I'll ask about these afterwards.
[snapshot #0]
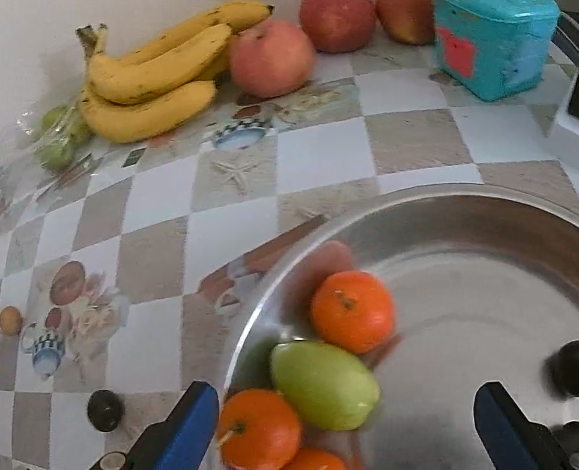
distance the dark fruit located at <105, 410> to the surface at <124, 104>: 28.6 centimeters.
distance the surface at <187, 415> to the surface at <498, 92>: 29.0 centimeters.
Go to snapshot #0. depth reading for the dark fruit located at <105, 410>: 19.0 centimeters.
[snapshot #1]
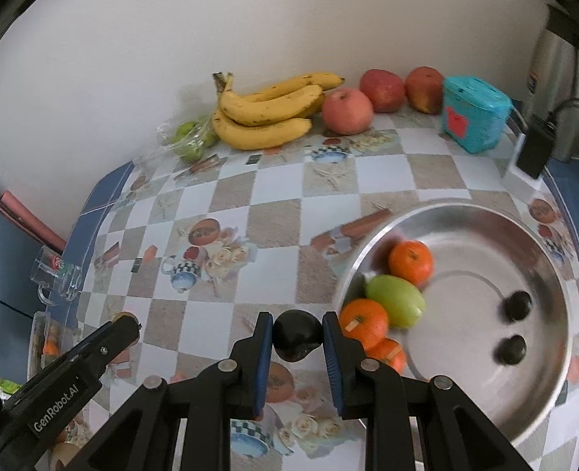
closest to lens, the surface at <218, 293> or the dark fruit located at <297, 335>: The dark fruit located at <297, 335>.
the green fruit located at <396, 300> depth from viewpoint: 16.8 centimeters.
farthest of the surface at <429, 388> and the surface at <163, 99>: The surface at <163, 99>.
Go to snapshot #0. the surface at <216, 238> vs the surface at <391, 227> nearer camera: The surface at <391, 227>.
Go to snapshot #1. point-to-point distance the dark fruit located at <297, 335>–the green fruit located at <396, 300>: 9.5 centimeters.
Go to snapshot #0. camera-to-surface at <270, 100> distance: 31.5 centimeters.
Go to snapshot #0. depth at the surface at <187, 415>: 8.9 centimeters.
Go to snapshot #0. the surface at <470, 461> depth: 13.5 centimeters.
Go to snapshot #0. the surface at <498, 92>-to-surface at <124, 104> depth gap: 9.9 centimeters.
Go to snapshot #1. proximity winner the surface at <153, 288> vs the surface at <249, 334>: The surface at <249, 334>.
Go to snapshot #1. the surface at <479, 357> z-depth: 14.4 centimeters.
